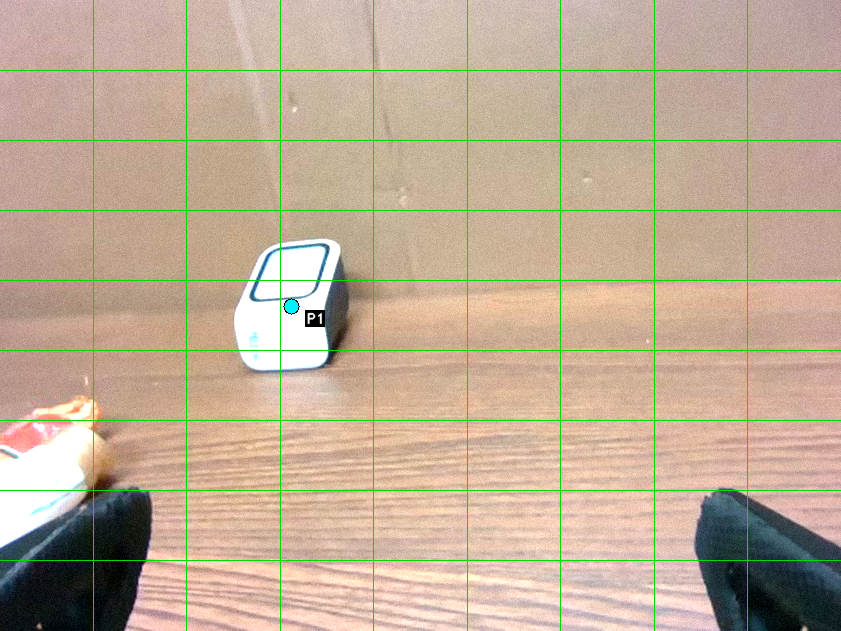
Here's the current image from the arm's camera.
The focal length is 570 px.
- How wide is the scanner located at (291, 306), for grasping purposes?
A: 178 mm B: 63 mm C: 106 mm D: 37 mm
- C
